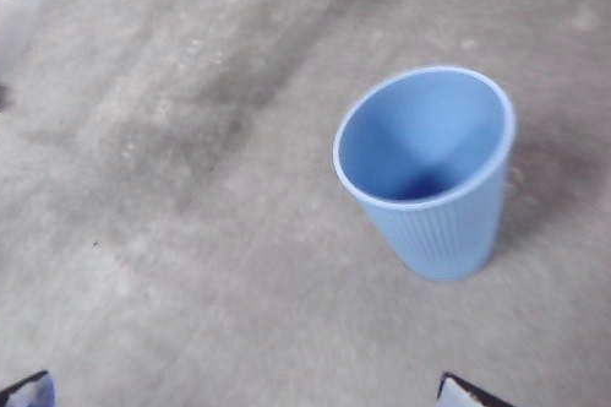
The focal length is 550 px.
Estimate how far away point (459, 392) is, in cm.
10.1
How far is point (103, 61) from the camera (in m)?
0.601
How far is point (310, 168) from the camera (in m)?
0.420
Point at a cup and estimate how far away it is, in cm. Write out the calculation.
Position in the image: (423, 146)
Opposite edges: (403, 260), (436, 66)
Size in the image = sqrt((436 - 403)^2 + (260 - 66)^2) = 197 px
Actual size ≈ 10.5 cm
Distance = focal length * actual size / size in the image = 550 * 10.5 / 197 = 29.3 cm
